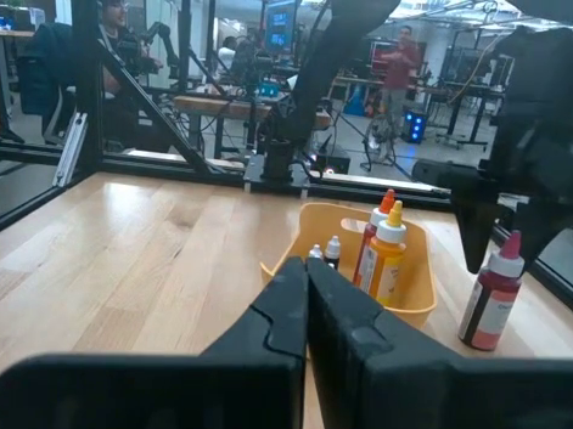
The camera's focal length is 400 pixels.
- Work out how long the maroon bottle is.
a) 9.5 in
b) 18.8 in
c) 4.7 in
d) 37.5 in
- c) 4.7 in
